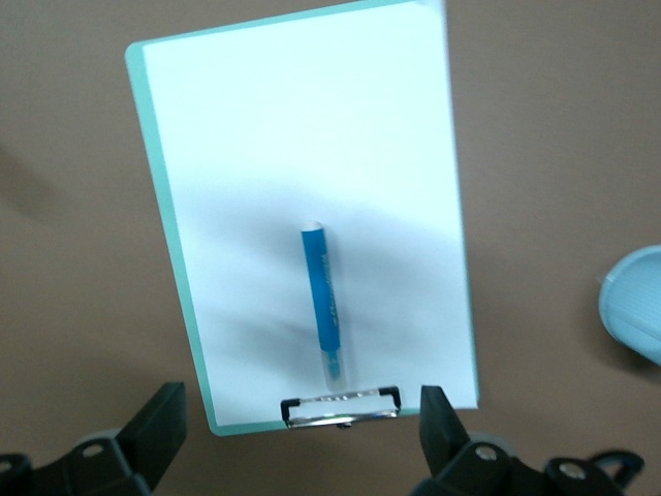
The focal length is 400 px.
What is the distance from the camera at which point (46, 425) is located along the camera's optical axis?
338 mm

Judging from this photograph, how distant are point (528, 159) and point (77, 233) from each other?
0.343m

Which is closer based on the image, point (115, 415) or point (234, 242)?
point (234, 242)

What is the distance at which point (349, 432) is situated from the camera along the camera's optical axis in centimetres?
32.9

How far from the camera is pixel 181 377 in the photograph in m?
0.325

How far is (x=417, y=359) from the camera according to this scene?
313 millimetres

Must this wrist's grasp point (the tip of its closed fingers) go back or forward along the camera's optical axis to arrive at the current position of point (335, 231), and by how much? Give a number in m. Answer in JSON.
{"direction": "forward", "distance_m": 0.135}

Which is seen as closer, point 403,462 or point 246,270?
point 246,270

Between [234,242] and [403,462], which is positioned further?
[403,462]

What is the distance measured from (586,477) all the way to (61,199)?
1.157 feet

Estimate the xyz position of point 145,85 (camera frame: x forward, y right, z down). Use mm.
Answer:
(286, -136, -119)

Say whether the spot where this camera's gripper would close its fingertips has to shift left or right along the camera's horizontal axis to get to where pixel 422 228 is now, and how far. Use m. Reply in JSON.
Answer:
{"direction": "right", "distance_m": 0.077}

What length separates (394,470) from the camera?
0.333m

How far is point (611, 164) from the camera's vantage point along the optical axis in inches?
11.19

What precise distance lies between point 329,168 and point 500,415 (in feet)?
0.785

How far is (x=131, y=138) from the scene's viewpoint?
0.963 feet

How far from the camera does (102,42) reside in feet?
0.927

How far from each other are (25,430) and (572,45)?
52.3 cm

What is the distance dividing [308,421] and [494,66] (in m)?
0.299

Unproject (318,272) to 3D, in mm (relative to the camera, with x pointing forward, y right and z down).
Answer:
(293, -11, 16)

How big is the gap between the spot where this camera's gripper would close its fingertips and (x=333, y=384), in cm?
16.1

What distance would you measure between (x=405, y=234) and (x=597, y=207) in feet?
0.464

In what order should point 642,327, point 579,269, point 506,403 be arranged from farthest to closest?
point 506,403
point 579,269
point 642,327

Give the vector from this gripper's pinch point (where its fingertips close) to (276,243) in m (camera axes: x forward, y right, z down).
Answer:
(0.138, -0.032, -0.065)

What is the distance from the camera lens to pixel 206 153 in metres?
0.293

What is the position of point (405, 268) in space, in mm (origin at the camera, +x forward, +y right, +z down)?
(302, 54, 14)

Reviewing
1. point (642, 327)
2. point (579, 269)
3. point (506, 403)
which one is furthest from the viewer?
point (506, 403)
